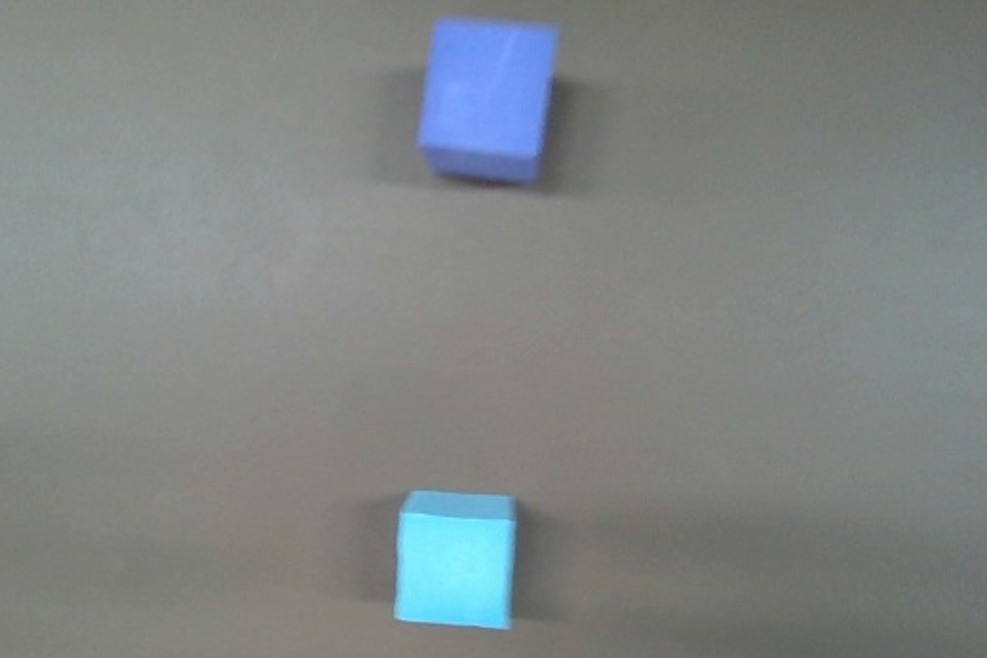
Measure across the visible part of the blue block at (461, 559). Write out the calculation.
Physical size ≈ 6.0 cm
Opposite edges: (399, 556), (512, 562)
Size in pixels = √((512 - 399)² + (562 - 556)²) = 113 px
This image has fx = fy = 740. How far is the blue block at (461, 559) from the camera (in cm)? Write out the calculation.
Distance from the camera = focal length × physical size / size in pixels = 740 × 6.0 / 113 = 39.3 cm
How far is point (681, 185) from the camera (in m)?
0.409
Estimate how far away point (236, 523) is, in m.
0.472
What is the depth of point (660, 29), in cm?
40.0
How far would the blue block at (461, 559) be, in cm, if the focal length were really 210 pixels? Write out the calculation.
Distance from the camera = focal length × physical size / size in pixels = 210 × 6.0 / 113 = 11.2 cm
